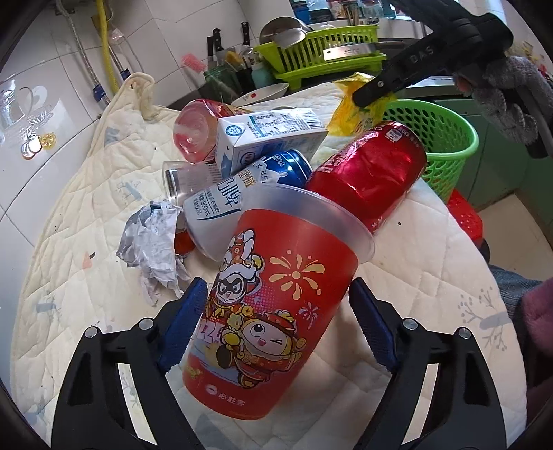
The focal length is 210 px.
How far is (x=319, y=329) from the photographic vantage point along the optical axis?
94 mm

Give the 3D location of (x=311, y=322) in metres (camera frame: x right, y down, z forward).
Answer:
(0.015, 0.045, 0.089)

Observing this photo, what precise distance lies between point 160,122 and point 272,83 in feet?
1.322

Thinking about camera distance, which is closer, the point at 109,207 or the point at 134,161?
the point at 109,207

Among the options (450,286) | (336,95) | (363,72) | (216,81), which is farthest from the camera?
(216,81)

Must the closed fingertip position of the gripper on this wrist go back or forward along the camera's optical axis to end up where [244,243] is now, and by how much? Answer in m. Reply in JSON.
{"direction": "back", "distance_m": 0.030}

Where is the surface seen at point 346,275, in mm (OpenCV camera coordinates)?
(34, 25, 100)

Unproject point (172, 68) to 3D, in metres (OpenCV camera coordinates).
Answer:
(-0.368, -0.541, 0.527)

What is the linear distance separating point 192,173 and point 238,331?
209 millimetres

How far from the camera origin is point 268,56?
498 millimetres

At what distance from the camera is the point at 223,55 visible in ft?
2.212

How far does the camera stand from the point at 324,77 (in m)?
0.583

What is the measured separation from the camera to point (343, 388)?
9.8 cm

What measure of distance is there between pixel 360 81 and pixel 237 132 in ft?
0.421

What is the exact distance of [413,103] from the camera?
385 mm

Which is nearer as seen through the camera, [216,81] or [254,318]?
[254,318]

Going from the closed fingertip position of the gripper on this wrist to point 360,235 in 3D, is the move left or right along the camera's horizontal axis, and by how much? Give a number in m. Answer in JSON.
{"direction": "right", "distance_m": 0.039}

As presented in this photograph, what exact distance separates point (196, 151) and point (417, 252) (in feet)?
0.780

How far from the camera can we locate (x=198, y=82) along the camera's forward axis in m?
0.626

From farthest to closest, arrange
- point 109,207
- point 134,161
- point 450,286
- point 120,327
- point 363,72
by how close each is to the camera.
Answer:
point 363,72 > point 134,161 > point 109,207 > point 120,327 > point 450,286

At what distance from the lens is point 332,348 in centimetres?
11.8

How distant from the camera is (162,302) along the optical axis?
18.6 centimetres

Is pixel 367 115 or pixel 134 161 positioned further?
pixel 134 161

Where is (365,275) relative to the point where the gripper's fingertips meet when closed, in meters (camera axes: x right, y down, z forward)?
(0.064, 0.003, 0.014)

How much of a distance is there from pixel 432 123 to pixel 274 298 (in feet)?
1.831

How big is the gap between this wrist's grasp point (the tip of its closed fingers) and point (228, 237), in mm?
55

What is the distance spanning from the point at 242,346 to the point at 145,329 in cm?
4.2
